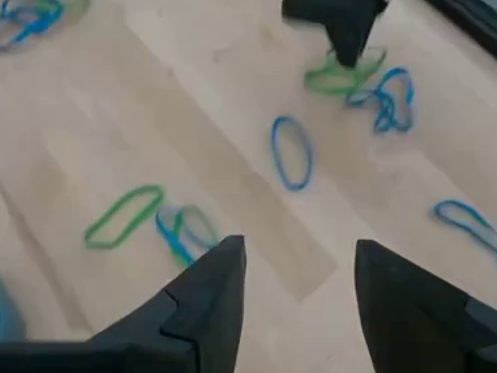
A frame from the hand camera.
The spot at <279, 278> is 0 mm above the work surface.
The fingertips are 253 mm off the work surface.
